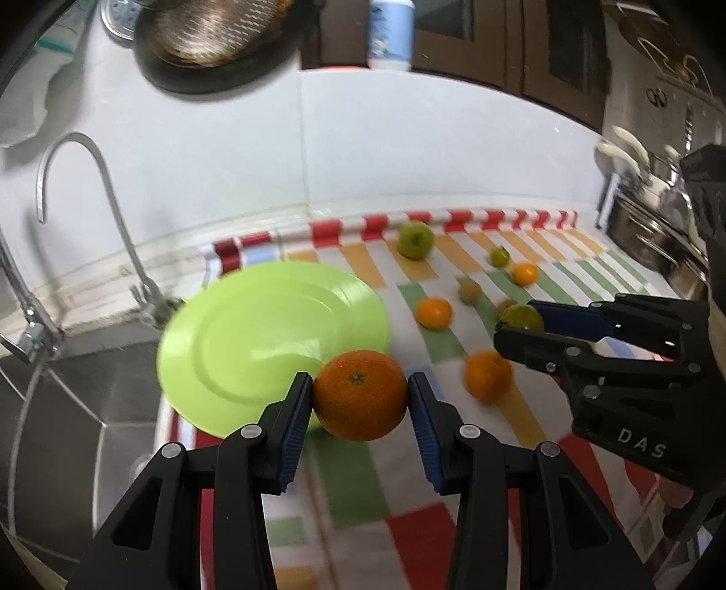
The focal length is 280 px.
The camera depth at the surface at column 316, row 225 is 35.4 cm.
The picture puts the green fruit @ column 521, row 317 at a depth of 14.8 cm.
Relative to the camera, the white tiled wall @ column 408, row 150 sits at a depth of 33.9 cm.
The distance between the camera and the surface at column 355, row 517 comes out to 14.0 cm.
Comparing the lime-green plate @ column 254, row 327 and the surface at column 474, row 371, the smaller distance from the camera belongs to the surface at column 474, row 371.
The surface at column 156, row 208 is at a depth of 28.9 cm.
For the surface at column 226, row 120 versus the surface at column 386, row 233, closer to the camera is the surface at column 226, row 120.
